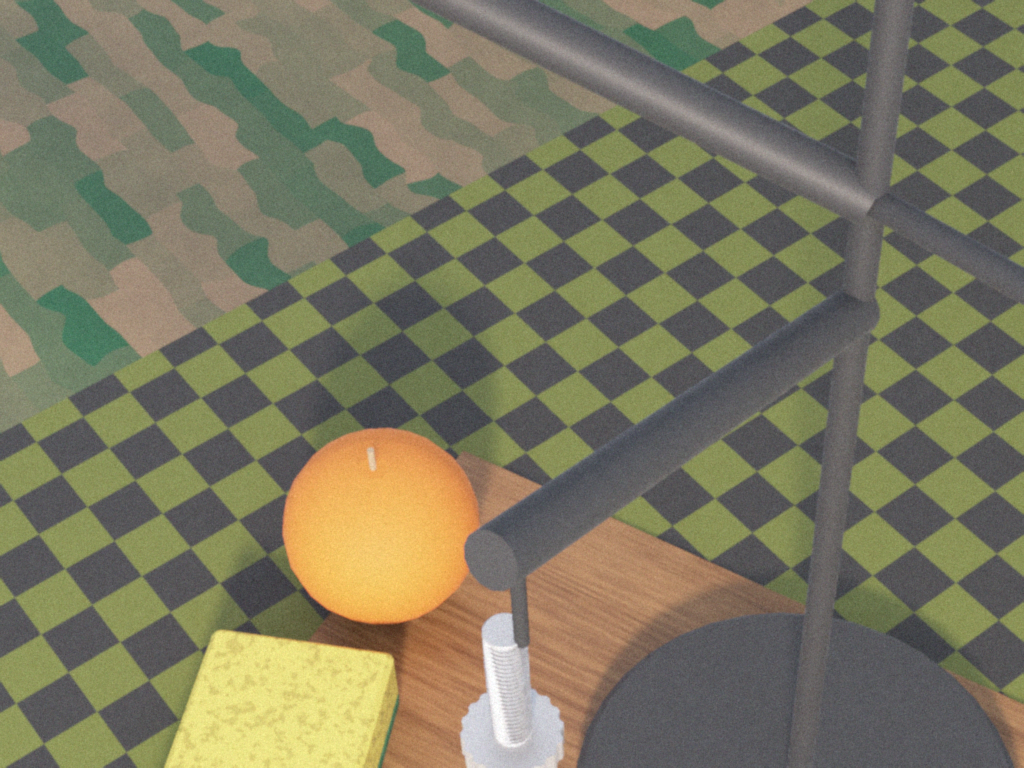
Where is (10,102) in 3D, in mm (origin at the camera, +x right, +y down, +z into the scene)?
(-522, -293, 2050)

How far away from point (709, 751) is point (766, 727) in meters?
0.023

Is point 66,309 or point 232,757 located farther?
point 66,309

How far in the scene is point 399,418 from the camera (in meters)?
0.836

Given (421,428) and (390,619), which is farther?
(421,428)

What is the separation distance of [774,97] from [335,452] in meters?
0.344

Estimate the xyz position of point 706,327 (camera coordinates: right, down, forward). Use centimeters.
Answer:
(8.5, -2.5, 86.4)

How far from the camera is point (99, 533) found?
0.801 meters

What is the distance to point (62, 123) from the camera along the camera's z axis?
202.4 cm

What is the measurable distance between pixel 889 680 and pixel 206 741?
0.247 meters

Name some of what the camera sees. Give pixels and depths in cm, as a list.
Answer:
- bolt (510, 709): 44.2 cm

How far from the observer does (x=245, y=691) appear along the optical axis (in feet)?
2.326

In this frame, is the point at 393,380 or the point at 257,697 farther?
the point at 393,380

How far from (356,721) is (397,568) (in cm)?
5.8

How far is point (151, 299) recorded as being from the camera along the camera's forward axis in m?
1.846

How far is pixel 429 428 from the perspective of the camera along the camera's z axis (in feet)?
2.729

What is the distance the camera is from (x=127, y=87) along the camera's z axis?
2059mm

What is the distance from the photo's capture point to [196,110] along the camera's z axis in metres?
2.029
